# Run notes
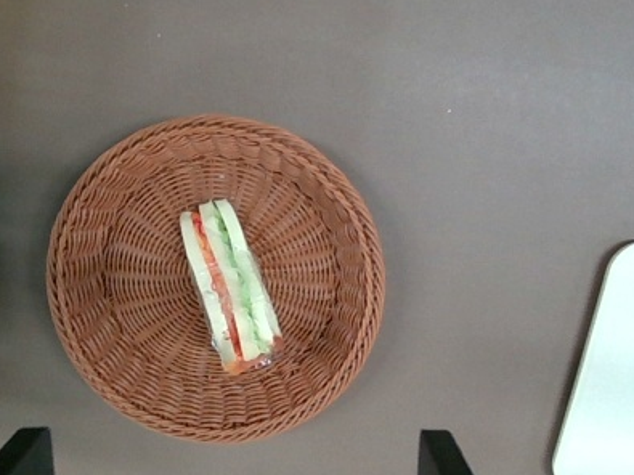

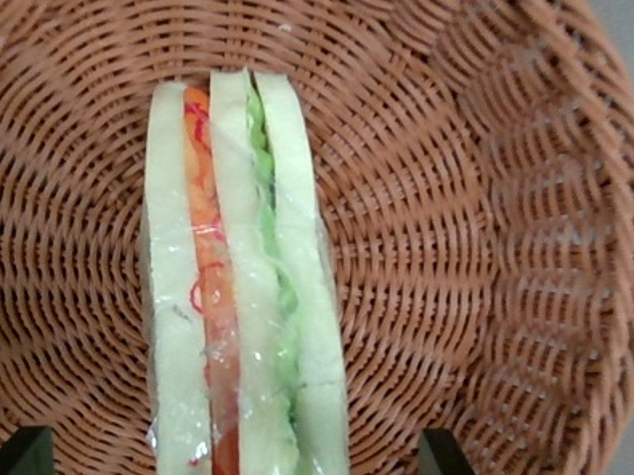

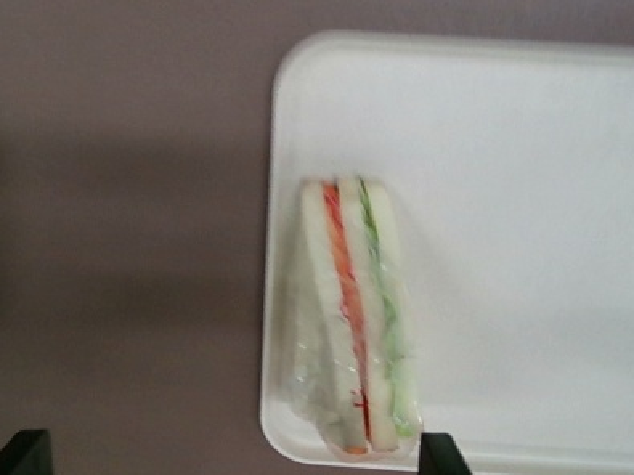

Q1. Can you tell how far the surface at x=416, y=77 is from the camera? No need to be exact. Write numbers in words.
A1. fourteen inches

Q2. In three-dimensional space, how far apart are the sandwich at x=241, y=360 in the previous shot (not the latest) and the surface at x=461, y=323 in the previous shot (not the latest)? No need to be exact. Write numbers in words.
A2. five inches

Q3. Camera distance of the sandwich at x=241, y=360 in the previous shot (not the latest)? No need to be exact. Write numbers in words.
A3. six inches

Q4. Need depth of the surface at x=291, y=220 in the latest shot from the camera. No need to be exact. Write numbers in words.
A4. fourteen inches

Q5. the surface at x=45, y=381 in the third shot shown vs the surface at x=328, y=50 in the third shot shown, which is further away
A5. the surface at x=45, y=381 in the third shot shown

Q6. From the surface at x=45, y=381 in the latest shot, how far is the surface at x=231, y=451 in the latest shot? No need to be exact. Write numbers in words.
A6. five inches

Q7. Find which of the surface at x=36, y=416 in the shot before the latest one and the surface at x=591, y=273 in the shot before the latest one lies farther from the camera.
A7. the surface at x=36, y=416 in the shot before the latest one

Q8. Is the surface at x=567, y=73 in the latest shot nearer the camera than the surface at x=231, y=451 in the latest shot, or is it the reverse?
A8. the surface at x=567, y=73 in the latest shot

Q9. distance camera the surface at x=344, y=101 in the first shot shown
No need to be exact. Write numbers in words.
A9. twenty-two inches

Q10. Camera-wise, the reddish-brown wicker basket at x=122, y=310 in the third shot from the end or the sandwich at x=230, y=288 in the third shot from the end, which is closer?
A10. the sandwich

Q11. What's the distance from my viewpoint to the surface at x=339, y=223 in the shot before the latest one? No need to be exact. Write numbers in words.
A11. nine inches

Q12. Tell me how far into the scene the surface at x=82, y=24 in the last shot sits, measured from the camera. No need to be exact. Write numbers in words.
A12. thirteen inches

